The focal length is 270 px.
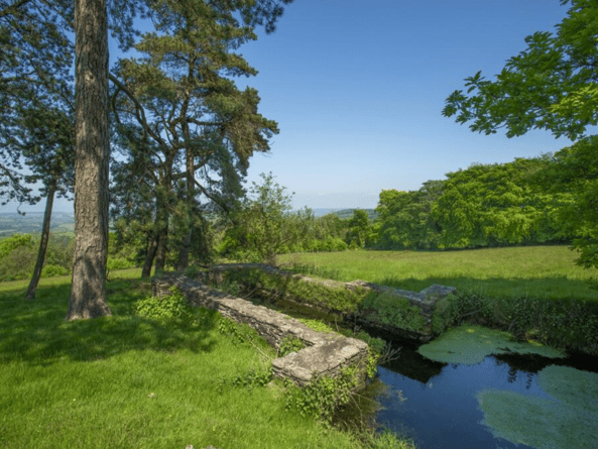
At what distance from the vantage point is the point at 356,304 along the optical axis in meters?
10.4

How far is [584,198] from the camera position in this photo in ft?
15.7

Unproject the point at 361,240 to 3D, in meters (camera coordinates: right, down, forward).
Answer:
(10.27, 2.67, 44.12)

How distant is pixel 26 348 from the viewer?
4.95 metres

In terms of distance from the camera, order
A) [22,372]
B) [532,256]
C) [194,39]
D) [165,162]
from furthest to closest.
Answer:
[532,256] > [165,162] > [194,39] > [22,372]

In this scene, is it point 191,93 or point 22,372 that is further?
point 191,93

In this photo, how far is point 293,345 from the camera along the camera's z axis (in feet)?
20.3

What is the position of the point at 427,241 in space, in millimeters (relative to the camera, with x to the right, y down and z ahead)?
(16057, 2158, 33643)

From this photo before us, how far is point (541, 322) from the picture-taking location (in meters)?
8.00

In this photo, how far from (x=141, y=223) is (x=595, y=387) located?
15.1m

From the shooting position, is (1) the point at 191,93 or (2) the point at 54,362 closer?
(2) the point at 54,362

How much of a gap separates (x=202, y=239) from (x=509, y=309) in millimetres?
14085

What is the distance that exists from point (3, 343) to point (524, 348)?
40.5 ft

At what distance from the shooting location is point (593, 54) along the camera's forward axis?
4734 millimetres

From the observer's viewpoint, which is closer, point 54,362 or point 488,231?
point 54,362

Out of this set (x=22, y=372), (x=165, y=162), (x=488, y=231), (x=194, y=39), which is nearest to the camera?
(x=22, y=372)

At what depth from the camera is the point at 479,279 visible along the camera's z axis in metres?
12.8

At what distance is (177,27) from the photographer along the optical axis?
8.36 m

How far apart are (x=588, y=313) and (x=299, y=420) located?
28.8 ft

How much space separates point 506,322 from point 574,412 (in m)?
4.04

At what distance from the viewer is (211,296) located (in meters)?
8.69

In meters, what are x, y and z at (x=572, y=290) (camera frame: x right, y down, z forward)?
(9.37, 2.25, 9.23)

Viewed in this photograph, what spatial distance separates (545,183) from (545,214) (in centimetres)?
2310
